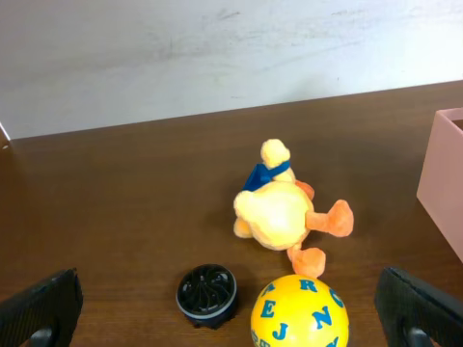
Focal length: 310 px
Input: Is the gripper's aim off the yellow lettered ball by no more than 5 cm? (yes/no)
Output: No
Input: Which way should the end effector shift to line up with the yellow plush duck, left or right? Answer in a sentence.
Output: The answer is right.
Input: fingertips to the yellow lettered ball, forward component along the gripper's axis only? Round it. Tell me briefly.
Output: Approx. 7 cm.
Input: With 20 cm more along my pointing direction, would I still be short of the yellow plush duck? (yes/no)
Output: No
